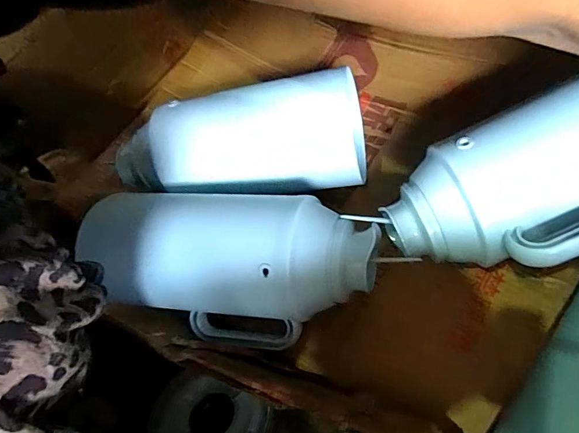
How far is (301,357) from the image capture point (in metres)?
0.519

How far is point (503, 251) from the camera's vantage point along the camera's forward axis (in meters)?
0.400

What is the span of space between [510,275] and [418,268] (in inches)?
4.37

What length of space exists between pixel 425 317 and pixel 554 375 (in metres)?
0.177

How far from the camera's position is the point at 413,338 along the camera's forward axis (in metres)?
0.479

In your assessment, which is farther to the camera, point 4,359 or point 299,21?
point 299,21

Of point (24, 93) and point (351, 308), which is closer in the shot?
point (351, 308)

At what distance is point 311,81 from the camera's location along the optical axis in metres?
0.540

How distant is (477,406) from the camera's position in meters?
0.427

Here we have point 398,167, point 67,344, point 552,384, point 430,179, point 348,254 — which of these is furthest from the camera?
point 398,167

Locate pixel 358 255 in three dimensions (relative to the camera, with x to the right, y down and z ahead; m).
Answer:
(0.081, 0.045, 0.470)

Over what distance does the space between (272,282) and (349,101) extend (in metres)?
0.248

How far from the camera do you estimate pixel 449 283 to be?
1.612ft

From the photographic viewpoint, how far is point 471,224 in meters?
0.405

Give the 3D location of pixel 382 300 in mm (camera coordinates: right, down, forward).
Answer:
(118, 106, 505)

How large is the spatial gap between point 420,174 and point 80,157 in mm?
626

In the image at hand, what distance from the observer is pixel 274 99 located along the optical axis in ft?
1.811

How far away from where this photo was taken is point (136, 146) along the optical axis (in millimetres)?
633

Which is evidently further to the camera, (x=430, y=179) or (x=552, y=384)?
(x=430, y=179)

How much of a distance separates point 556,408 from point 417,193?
23.7 cm

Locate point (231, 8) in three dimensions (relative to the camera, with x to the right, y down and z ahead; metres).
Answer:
(-0.098, -0.371, 0.786)

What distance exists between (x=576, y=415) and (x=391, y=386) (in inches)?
8.48

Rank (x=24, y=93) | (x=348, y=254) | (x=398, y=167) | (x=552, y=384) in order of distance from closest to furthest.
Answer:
1. (x=552, y=384)
2. (x=348, y=254)
3. (x=398, y=167)
4. (x=24, y=93)
